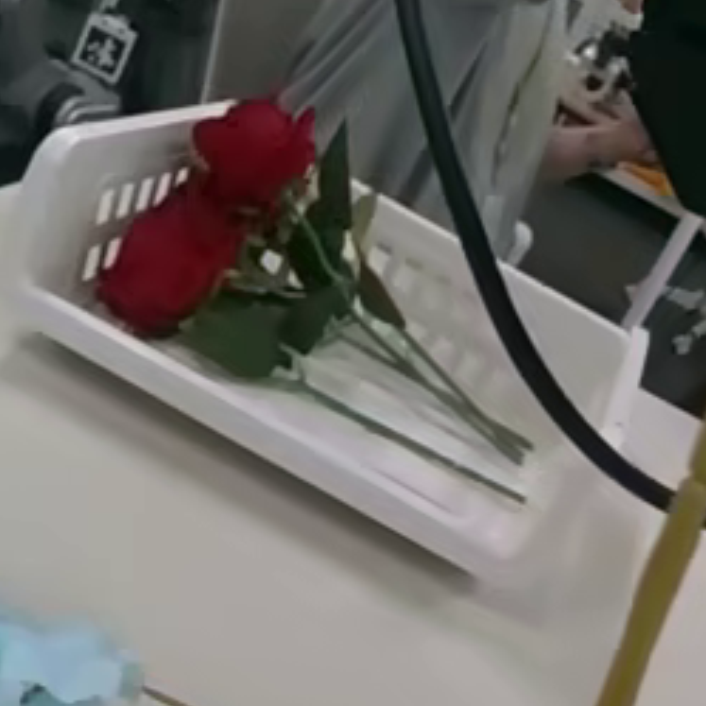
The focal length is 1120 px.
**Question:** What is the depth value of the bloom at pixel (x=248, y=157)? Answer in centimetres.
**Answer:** Roughly 71.5 centimetres.

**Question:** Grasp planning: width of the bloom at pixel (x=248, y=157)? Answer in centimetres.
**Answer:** Looks like 7.4 centimetres.

